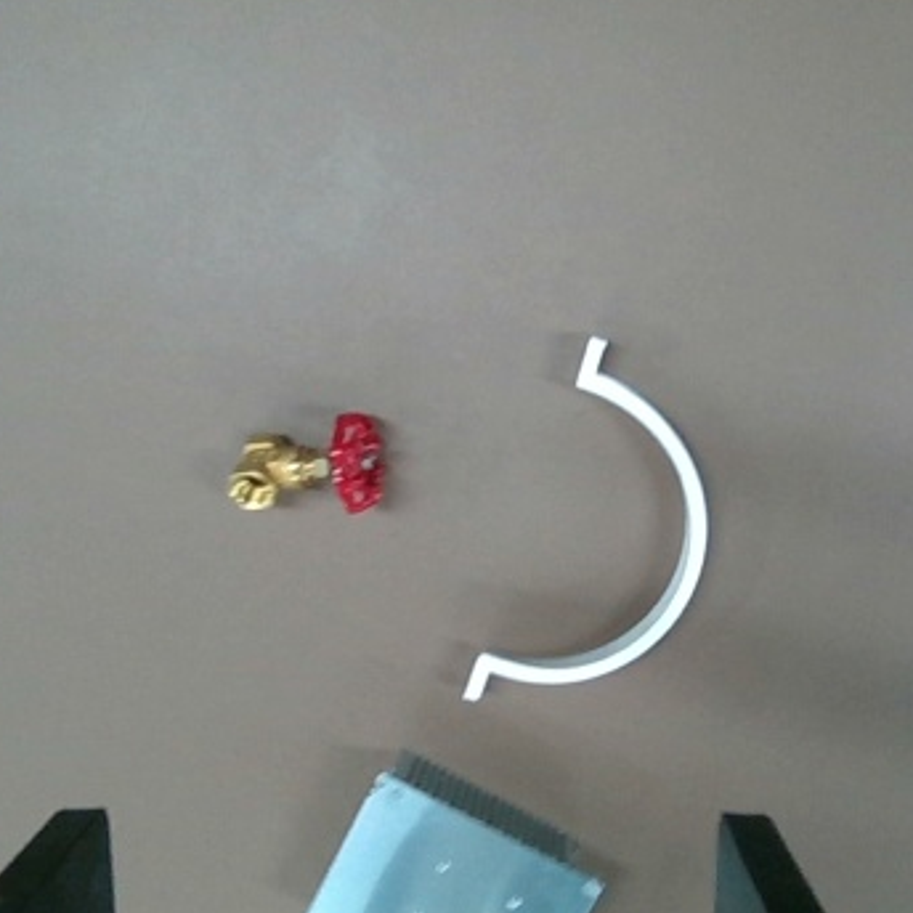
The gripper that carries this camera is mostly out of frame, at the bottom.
- Right or left: which way to slide the gripper toward the red valve wheel?
- left
- how much to move the arm left or right and up or down so it lines up with the white curved bracket
- 11.8 cm to the right, 0.4 cm up
- Does the TCP fall short of the red valve wheel after 10 cm along its heading? Reply YES or NO.
- YES
- Is the grey metal box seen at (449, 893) within a radius of 100 cm around the gripper fingertips? Reply YES or NO.
- YES
